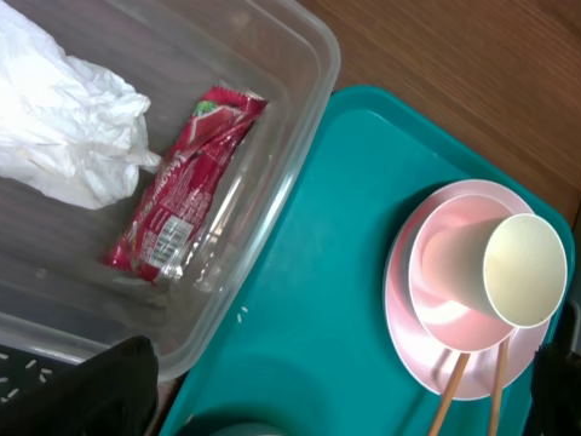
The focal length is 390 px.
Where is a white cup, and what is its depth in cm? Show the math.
Position in the image: (494, 267)
Edge pixels: (434, 235), (564, 286)
Span in pixels = sqrt((564 - 434)^2 + (286 - 235)^2) = 140 px
True span: about 9.7 cm
Distance from the camera = focal length * true span / span in pixels = 390 * 9.7 / 140 = 27.0 cm
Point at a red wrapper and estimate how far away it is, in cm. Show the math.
Position in the image: (153, 246)
Edge pixels: (136, 272), (239, 93)
Span in pixels = sqrt((239 - 136)^2 + (272 - 93)^2) = 207 px
True span: about 13.1 cm
Distance from the camera = focal length * true span / span in pixels = 390 * 13.1 / 207 = 24.7 cm
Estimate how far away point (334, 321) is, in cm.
30.4
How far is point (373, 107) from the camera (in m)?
0.316
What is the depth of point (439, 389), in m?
0.318
